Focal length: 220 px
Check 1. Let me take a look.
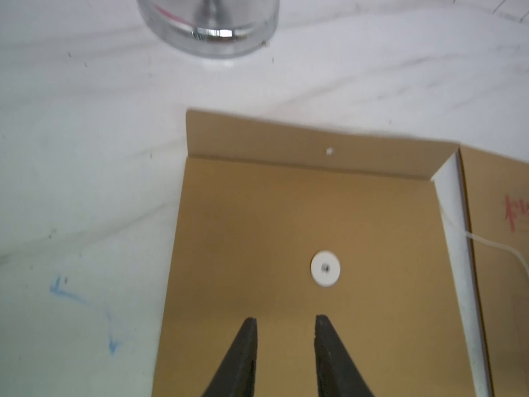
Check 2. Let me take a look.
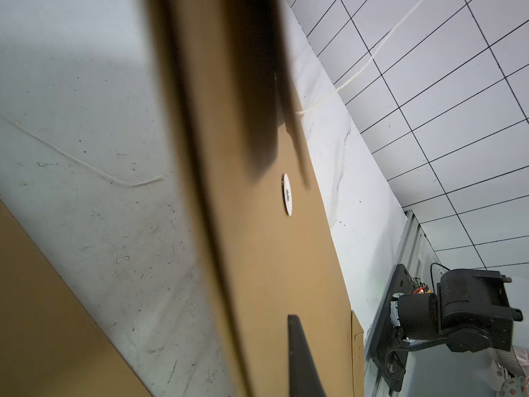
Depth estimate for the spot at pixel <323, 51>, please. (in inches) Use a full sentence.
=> The photo places the spot at pixel <323, 51> at a depth of 22.0 in.
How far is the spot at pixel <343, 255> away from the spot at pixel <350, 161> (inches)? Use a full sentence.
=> Between the spot at pixel <343, 255> and the spot at pixel <350, 161>, the distance is 7.9 in.
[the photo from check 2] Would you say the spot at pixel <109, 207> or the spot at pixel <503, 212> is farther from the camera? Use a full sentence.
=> Seen from the camera, of the spot at pixel <109, 207> and the spot at pixel <503, 212> the further one is the spot at pixel <503, 212>.
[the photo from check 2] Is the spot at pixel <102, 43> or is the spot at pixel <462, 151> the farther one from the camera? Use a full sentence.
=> Between the spot at pixel <102, 43> and the spot at pixel <462, 151>, the greater distance from the camera belongs to the spot at pixel <462, 151>.
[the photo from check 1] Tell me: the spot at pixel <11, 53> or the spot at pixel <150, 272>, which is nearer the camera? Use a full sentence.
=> Of the spot at pixel <11, 53> and the spot at pixel <150, 272>, the camera is closer to the spot at pixel <150, 272>.
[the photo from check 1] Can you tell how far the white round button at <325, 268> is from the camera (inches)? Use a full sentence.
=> The white round button at <325, 268> has a depth from the camera of 6.9 in.
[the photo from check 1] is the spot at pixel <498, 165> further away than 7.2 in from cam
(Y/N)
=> Y
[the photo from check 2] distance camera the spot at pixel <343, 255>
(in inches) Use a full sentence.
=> The depth of the spot at pixel <343, 255> is 13.3 in.
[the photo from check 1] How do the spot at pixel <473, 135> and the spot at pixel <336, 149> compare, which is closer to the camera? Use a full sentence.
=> Weighing the spot at pixel <473, 135> against the spot at pixel <336, 149> for camera distance, the nearer is the spot at pixel <336, 149>.
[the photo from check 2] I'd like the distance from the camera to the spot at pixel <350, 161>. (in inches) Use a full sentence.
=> The spot at pixel <350, 161> is at a depth of 17.9 in.
